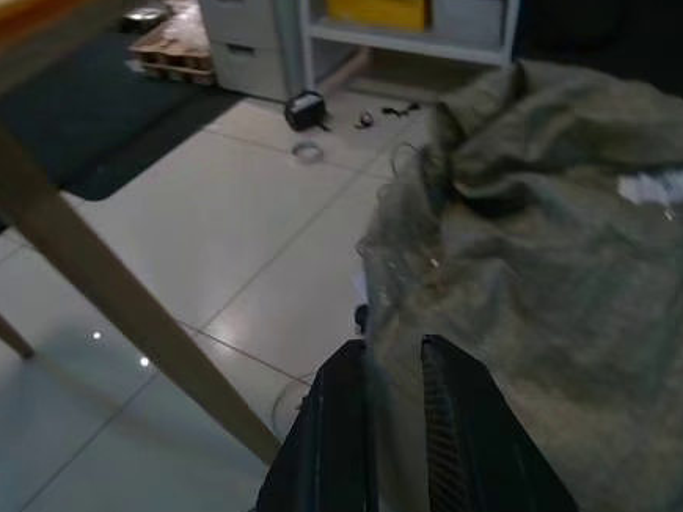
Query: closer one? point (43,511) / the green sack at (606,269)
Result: The green sack at (606,269).
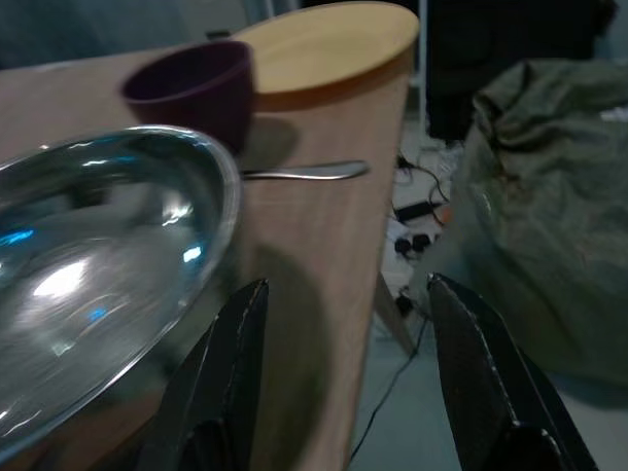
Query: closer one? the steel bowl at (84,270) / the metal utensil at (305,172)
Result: The steel bowl.
